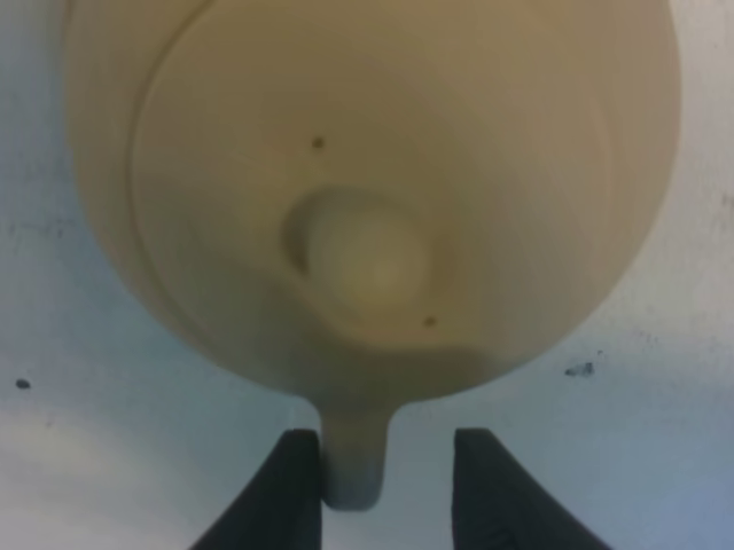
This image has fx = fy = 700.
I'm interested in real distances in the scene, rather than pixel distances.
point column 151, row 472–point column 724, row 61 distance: 200 millimetres
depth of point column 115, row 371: 205 millimetres
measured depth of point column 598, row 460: 223 millimetres
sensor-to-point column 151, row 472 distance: 229 millimetres
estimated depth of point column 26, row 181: 171 millimetres
